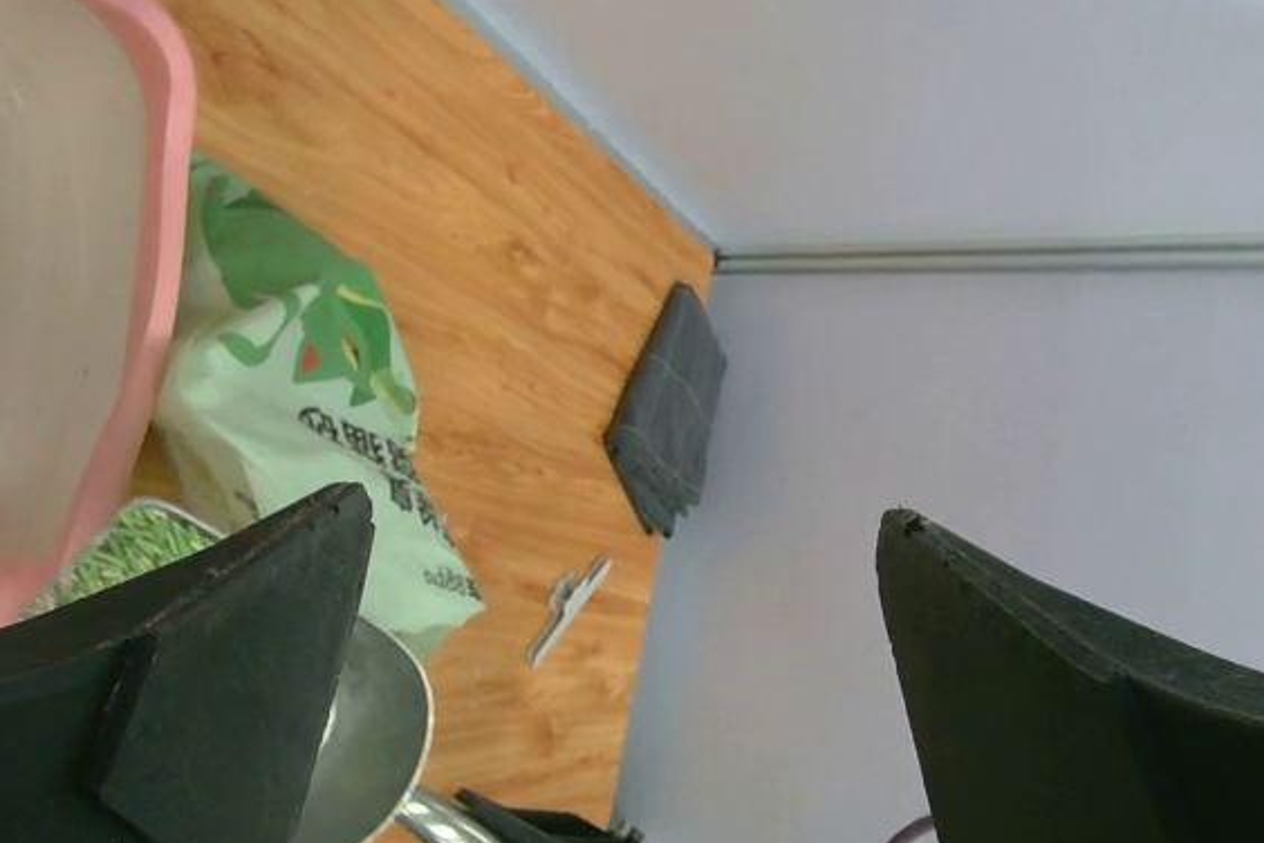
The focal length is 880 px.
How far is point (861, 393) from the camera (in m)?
1.051
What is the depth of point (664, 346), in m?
1.005
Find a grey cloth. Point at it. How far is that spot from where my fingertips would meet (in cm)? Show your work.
Where the fingertips would meet: at (619, 505), depth: about 14.9 cm
Grey cloth: at (657, 438), depth: about 99.1 cm
Forward = object depth - fingertip depth = 99.1 - 14.9 = 84.2 cm
Right of the fingertips: about 3.9 cm
Down from the fingertips: about 2.9 cm
Distance = sqrt(forward^2 + right^2 + down^2) = sqrt(84.2^2 + 3.9^2 + 2.9^2) = 84.3 cm
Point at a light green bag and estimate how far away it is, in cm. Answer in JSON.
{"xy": [287, 388], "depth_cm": 45.2}
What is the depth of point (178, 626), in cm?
8.6
